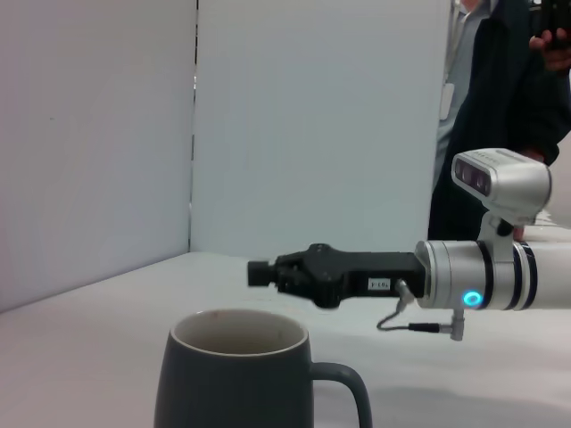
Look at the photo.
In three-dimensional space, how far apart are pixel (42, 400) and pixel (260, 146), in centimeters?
They're about 56.1 cm apart.
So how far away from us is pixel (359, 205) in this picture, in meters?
It's about 0.844 m away.
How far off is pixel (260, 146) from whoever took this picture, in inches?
Pixel (260, 146) sits about 34.8 in away.
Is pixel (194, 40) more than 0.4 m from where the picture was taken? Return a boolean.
true
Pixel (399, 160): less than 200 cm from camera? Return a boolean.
true
